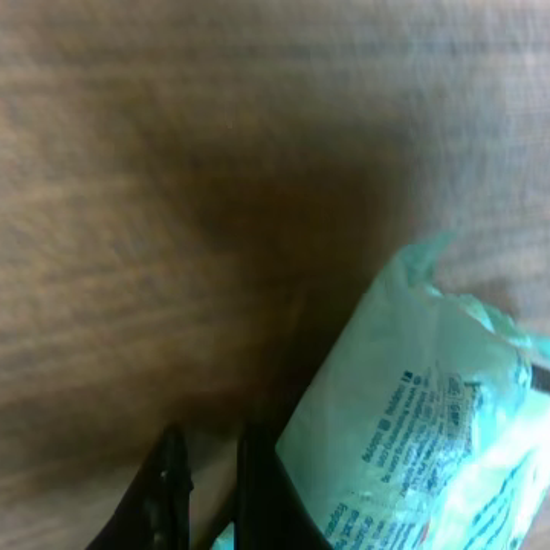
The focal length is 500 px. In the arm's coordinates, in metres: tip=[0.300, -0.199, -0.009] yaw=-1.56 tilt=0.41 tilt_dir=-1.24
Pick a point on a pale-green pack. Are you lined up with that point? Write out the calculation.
Pale-green pack: pixel (423, 443)
Where the gripper would land: (199, 436)
Gap right in the image ≈ 0.031 m
Gap up in the image ≈ 0.008 m
Image right, in the arm's axes = (cos(yaw), sin(yaw)) = (cos(-1.56), sin(-1.56)) = (0.011, -1.000)
Image up, in the arm's axes = (-sin(yaw), cos(yaw)) = (1.000, 0.011)
Move = gap right × image right + gap up × image up = 0.031 × (0.011, -1.000) + 0.008 × (1.000, 0.011) = (0.008, -0.031) m
Target = tip + move = (0.300, -0.199) + (0.008, -0.031) = (0.308, -0.230) m
Length of the move = √(0.008² + (-0.031)²) = 0.032 m
Lined up (within 0.02 m)? 0.032 ≥ 0.02, so no
